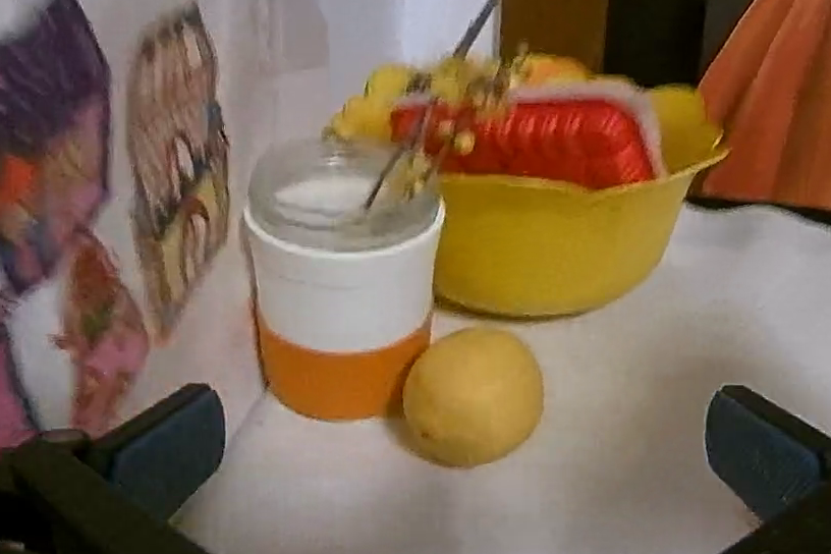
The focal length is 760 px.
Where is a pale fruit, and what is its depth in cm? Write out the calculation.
Pixel: (472, 400)
Edge pixels: (403, 397), (543, 397)
Size in pixels = 543 − 403 = 140 px
Physical size ≈ 5.8 cm
Distance from the camera = focal length × physical size ÷ size in pixels = 760 × 5.8 ÷ 140 = 31.5 cm
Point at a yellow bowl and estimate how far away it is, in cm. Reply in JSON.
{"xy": [522, 243], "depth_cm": 35.7}
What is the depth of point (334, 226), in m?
0.29
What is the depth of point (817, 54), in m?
0.71
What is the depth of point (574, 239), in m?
0.36
